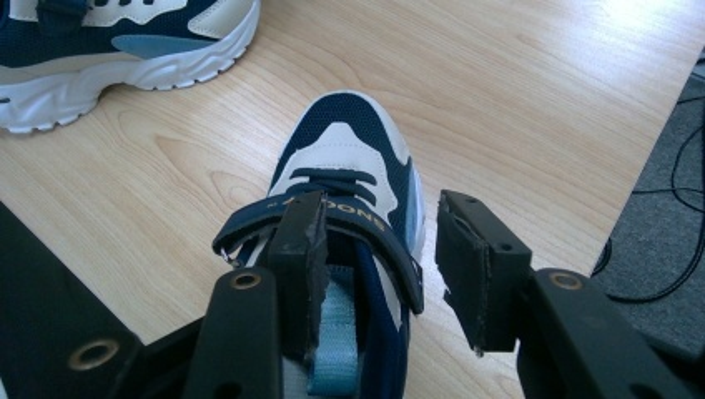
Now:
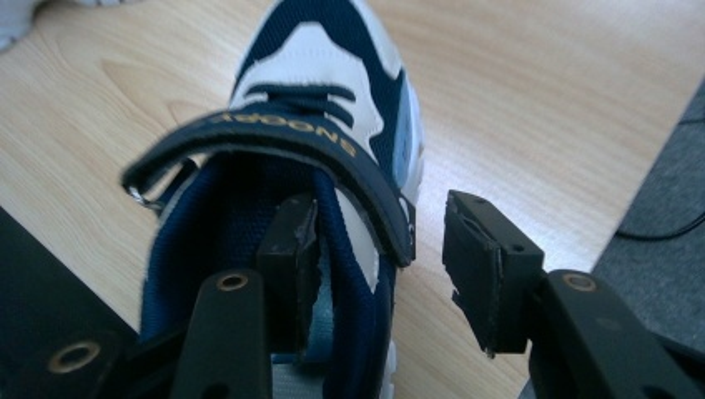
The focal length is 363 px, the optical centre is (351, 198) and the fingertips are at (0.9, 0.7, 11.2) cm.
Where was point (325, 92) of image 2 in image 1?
[353, 177]
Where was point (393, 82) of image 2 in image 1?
[403, 168]
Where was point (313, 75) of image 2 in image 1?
[343, 163]
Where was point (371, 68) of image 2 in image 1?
[387, 158]
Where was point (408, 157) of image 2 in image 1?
[415, 227]
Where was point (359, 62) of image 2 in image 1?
[378, 153]
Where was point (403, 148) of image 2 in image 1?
[412, 221]
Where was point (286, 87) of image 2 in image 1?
[322, 171]
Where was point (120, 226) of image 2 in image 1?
[163, 277]
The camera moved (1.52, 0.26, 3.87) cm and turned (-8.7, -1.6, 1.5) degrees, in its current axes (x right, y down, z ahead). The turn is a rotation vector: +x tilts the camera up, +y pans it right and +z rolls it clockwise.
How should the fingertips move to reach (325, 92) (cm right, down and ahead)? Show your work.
In image 1: (353, 177)
Lens distortion: small
Without the rotation = (353, 177) rotated by (8.7, 1.6, -1.5) degrees = (362, 121)
Parallax in x = 362 - 325 = 37 px
Pixels from centre = 362 - 351 = 11 px
Depth = (focal length · move right - pixels from centre · move ahead) / parallax = (363 · 1.52 - 11 · 3.87) / 37 = (551.76 - 42.57) / 37 = 509.19 / 37 = 13.8 cm
Right of the camera = (x - centre x) · depth / focal length = (325 - 351) · 13.8 / 363 = -1.0 cm
Down from the camera = (y - centre y) · depth / focal length = (92 - 198) · 13.8 / 363 = -4.0 cm
Offset = (right, down, depth) - fingertips = (-1.0, -4.0, 13.8) - (0.9, 0.7, 11.2) = (-1.9, -4.7, 2.6) cm
Would closing now pinch that exact spot? no
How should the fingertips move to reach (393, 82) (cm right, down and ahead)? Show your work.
In image 1: (403, 168)
Lens distortion: small
Without the rotation = (403, 168) rotated by (8.7, 1.6, -1.5) degrees = (413, 110)
Parallax in y = 110 - 82 = 28 px
Pixels from centre = 110 - 198 = -88 px
Depth = (focal length · move down - pixels from centre · move ahead) / parallax = (363 · 0.26 - (-88) · 3.87) / 28 = (94.38 - (-340.56)) / 28 = 434.94 / 28 = 15.5 cm
Right of the camera = (x - centre x) · depth / focal length = (393 - 351) · 15.5 / 363 = 1.8 cm
Down from the camera = (y - centre y) · depth / focal length = (82 - 198) · 15.5 / 363 = -5.0 cm
Offset = (right, down, depth) - fingertips = (1.8, -5.0, 15.5) - (0.9, 0.7, 11.2) = (0.9, -5.7, 4.3) cm
Would closing now pinch that exact spot? no
